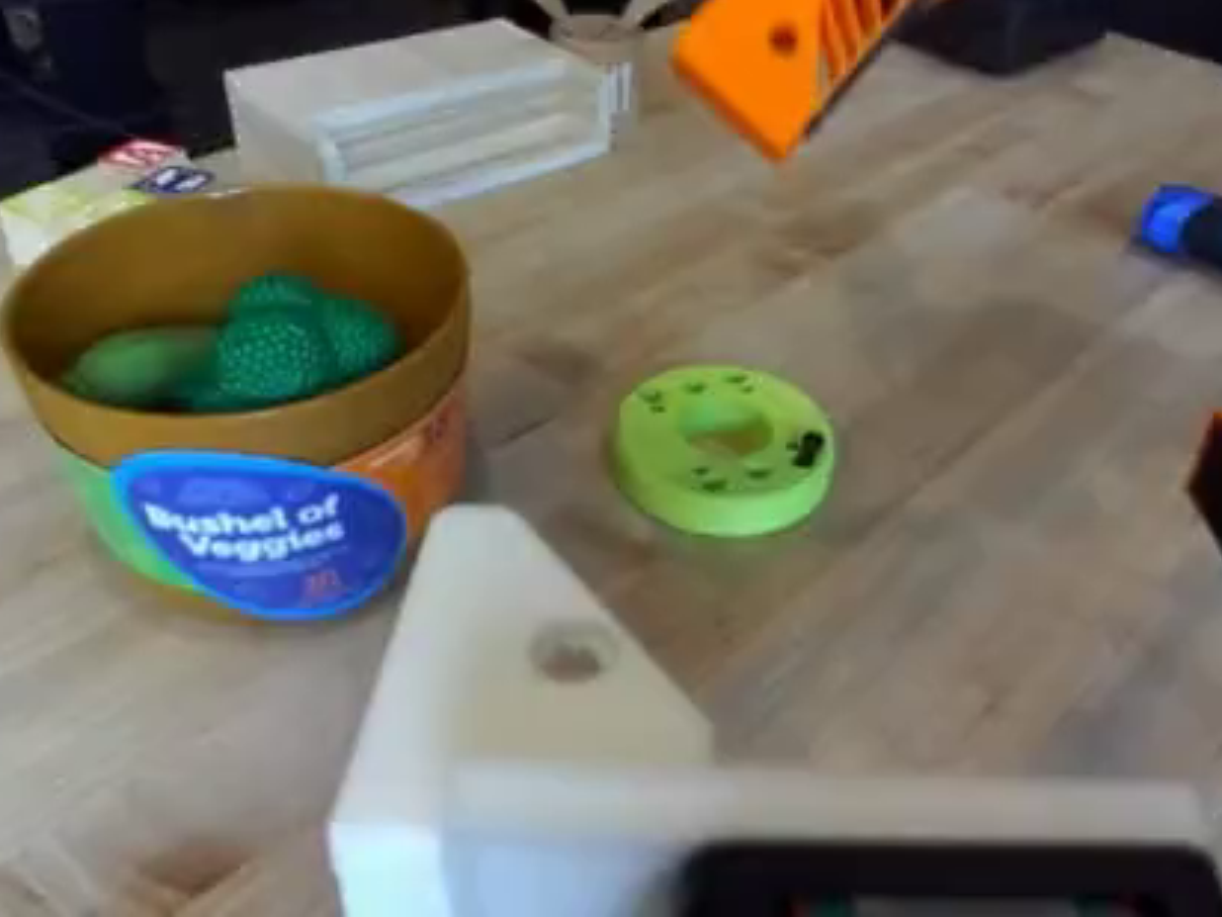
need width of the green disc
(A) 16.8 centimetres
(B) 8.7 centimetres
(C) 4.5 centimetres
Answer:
(B) 8.7 centimetres
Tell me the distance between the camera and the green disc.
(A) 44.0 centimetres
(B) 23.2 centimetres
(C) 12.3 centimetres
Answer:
(A) 44.0 centimetres
